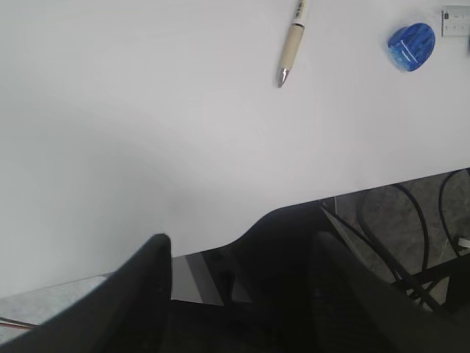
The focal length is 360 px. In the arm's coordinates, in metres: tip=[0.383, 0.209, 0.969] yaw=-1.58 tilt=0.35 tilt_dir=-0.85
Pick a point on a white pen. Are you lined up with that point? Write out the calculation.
White pen: pixel (297, 27)
Going straight down, the gripper lands at: (179, 169)
Error right in the picture ≈ 0.104 m
Error up in the picture ≈ 0.122 m
Picture right, in the arm's axes = (cos(yaw), sin(yaw)) = (cos(-1.58), sin(-1.58)) = (-0.009, -1.000)
Picture up, in the arm's axes = (-sin(yaw), cos(yaw)) = (1.000, -0.009)
Move = error right × picture right + error up × picture up = 0.104 × (-0.009, -1.000) + 0.122 × (1.000, -0.009) = (0.121, -0.105) m
New position = tip + move = (0.383, 0.209) + (0.121, -0.105) = (0.504, 0.104) m
Length of the move = √(0.121² + (-0.105)²) = 0.160 m
Lined up (within 0.02 m)? 0.160 ≥ 0.02, so no
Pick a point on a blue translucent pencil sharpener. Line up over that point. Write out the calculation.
Blue translucent pencil sharpener: pixel (412, 44)
Going straight down, the gripper lands at: (179, 169)
Error right in the picture ≈ 0.216 m
Error up in the picture ≈ 0.112 m
Picture right, in the arm's axes = (cos(yaw), sin(yaw)) = (cos(-1.58), sin(-1.58)) = (-0.009, -1.000)
Picture up, in the arm's axes = (-sin(yaw), cos(yaw)) = (1.000, -0.009)
Move = error right × picture right + error up × picture up = 0.216 × (-0.009, -1.000) + 0.112 × (1.000, -0.009) = (0.110, -0.217) m
New position = tip + move = (0.383, 0.209) + (0.110, -0.217) = (0.493, -0.008) m
Length of the move = √(0.110² + (-0.217)²) = 0.243 m
Already lined up (within 0.02 m)? 0.243 ≥ 0.02, so no
